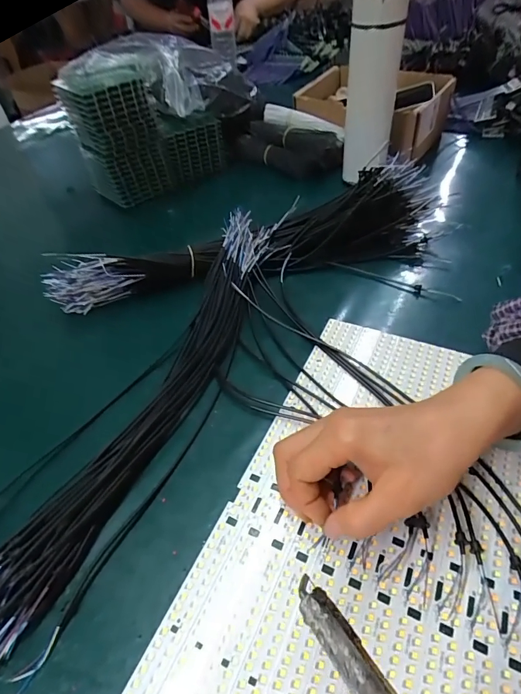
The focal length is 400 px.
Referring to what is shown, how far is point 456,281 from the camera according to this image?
44.2 cm

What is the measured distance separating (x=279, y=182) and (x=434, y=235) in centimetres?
31.4

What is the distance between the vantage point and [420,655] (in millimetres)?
223

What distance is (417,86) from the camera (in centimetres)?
69.2

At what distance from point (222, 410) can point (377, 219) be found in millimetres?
304

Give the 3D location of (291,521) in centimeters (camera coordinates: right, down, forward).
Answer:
(2.2, 12.3, 28.0)

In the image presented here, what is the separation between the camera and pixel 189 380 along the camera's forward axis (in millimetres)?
363

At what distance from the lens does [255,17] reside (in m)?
1.981

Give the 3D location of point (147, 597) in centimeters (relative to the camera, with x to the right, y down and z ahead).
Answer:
(-7.3, 16.2, 25.6)

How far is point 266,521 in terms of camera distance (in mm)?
281

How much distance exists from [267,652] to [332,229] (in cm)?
41.6

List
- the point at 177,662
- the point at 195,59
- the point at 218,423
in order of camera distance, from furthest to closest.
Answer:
the point at 195,59 > the point at 218,423 > the point at 177,662

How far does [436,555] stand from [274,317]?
0.819ft

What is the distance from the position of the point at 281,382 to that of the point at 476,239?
12.79 inches

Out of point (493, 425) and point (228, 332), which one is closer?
point (493, 425)

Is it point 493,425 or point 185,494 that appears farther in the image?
point 185,494

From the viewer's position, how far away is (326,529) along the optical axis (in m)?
0.254

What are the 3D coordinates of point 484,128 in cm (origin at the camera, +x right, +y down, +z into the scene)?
(38.4, -37.5, 67.9)

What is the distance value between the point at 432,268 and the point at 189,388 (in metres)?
0.310

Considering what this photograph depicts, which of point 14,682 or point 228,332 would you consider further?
point 228,332

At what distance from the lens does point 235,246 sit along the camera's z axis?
0.472 metres

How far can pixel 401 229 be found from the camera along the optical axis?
19.28 inches

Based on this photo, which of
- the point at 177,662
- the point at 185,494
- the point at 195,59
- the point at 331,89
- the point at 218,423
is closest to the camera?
the point at 177,662
